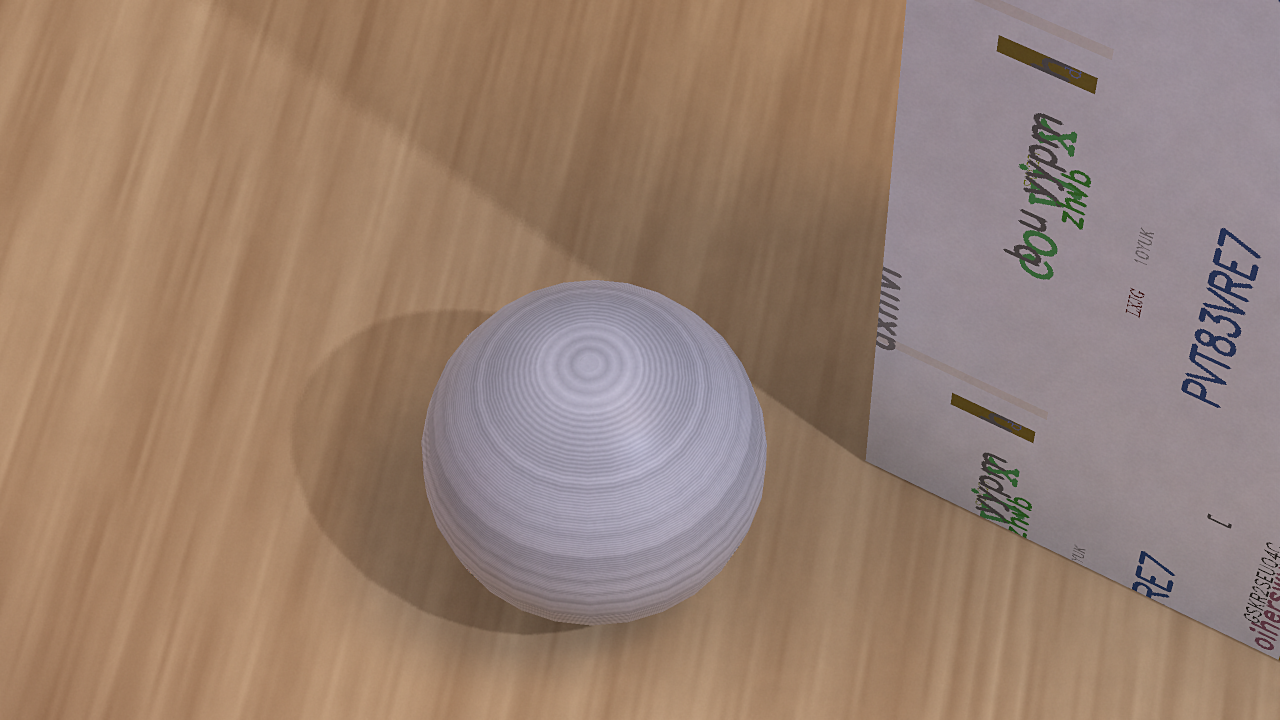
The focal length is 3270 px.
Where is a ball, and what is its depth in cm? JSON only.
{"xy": [594, 453], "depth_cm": 51.0}
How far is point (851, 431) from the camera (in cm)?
57.3
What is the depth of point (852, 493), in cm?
56.6
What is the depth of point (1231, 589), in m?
0.537
